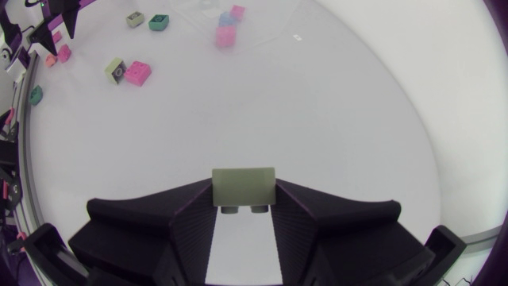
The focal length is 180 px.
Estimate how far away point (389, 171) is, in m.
0.27
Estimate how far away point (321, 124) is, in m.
0.27
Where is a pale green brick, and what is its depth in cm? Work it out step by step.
Position in the image: (244, 189)
Endpoints: (243, 168), (244, 206)
Size in the image = √((244 - 243)² + (206 - 168)²) = 38 px
True size ≈ 1.9 cm
Distance from the camera = focal length × true size / size in the image = 180 × 1.9 / 38 = 9.0 cm
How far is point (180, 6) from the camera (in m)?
0.33
